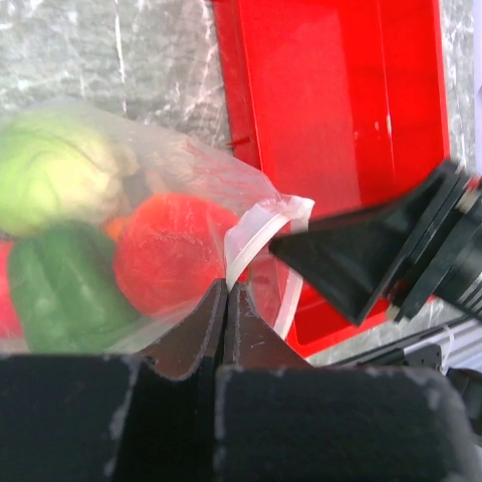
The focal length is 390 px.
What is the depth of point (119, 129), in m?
0.343
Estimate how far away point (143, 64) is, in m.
0.367
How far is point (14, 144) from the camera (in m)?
0.263
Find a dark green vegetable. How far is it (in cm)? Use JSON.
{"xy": [73, 310], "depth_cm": 24.4}
